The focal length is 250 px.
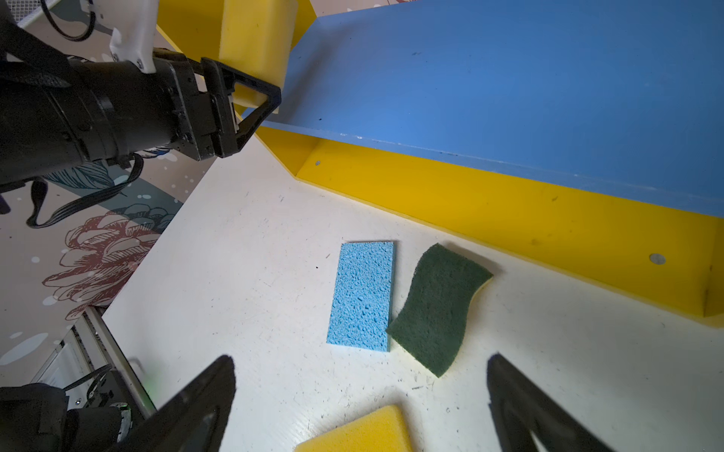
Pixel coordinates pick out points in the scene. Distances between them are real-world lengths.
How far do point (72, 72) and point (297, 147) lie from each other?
1.001 ft

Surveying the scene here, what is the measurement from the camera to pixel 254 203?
490mm

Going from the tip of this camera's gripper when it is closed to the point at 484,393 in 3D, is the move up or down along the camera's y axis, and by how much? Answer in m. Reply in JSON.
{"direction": "down", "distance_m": 0.097}

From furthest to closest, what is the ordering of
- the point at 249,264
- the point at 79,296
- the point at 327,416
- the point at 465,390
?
the point at 79,296
the point at 249,264
the point at 327,416
the point at 465,390

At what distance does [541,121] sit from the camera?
0.175 meters

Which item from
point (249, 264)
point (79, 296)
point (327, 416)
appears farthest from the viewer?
point (79, 296)

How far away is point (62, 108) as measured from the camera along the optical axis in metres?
0.149

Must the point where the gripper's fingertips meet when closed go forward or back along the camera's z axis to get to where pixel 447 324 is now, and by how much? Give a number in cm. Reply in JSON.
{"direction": "forward", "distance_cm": 15.6}

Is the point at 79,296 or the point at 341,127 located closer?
the point at 341,127

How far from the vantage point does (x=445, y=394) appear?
24.6cm

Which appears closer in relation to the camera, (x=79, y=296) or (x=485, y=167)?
(x=485, y=167)

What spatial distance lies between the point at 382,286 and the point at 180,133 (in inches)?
9.50

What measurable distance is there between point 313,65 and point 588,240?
1.200 feet

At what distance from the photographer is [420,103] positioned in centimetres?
22.9

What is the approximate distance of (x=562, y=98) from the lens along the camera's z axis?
0.177m

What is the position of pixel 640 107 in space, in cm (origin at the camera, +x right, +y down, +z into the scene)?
(17.0, -6.6, 15.4)

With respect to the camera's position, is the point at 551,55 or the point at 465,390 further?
the point at 465,390

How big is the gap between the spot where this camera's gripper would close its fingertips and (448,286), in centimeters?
19.4

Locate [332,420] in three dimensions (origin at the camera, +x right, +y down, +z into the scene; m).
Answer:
(-0.030, 0.198, 0.273)

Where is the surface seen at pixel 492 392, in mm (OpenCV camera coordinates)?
(48, 57, 92)

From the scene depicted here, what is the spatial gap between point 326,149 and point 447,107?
11.11 inches

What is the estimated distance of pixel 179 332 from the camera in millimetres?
415

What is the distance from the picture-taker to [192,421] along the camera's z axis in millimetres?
72

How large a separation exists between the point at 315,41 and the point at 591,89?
13.19 inches

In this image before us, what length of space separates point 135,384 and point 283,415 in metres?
0.283

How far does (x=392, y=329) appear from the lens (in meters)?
0.269

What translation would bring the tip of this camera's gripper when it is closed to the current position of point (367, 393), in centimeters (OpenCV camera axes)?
(0.7, 12.0, 17.7)
